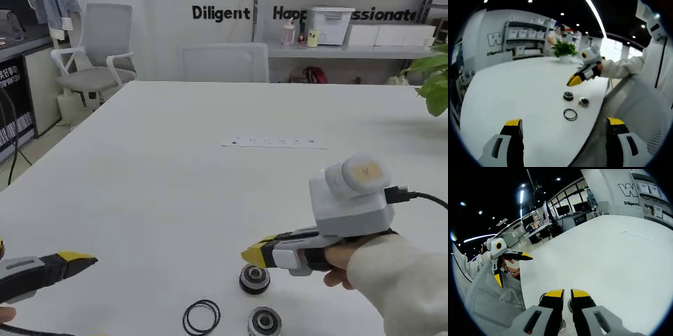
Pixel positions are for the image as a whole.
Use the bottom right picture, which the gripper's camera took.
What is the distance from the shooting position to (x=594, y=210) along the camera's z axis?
2018mm

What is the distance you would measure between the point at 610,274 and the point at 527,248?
3.88 metres

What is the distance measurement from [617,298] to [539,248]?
557 mm

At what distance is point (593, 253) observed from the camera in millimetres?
275

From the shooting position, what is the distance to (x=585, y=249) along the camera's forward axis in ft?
1.04

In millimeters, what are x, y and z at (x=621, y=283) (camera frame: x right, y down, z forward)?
(141, 74, 136)

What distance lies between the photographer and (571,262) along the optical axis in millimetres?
277

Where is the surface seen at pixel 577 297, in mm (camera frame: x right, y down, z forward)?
(16, 54, 81)

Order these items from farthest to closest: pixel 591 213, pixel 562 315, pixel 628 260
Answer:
pixel 591 213, pixel 628 260, pixel 562 315

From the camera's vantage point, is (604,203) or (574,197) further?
(574,197)

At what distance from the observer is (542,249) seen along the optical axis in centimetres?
49.2

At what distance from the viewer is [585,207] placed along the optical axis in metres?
2.13

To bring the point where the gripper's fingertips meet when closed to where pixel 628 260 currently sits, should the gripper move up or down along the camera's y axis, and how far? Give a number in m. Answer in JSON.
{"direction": "up", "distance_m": 0.042}

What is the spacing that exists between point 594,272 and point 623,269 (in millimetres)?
95

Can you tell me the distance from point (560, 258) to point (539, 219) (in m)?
4.30

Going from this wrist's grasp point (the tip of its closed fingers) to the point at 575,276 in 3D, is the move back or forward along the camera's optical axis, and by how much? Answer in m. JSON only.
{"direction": "forward", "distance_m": 0.094}

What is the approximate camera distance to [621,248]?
9.22 inches

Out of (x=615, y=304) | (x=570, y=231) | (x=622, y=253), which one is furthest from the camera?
(x=570, y=231)

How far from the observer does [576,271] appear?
234 millimetres

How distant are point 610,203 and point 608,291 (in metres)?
2.30

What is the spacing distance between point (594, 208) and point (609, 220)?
1892mm

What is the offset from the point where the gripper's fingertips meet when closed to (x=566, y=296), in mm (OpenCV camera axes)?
(-1, 48, 45)

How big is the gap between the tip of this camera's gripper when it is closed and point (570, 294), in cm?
6.4

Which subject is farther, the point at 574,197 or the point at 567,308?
the point at 574,197

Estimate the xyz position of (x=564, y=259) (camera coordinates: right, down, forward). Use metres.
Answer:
(-0.002, 0.022, 0.310)

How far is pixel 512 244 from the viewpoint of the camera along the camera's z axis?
4.33m
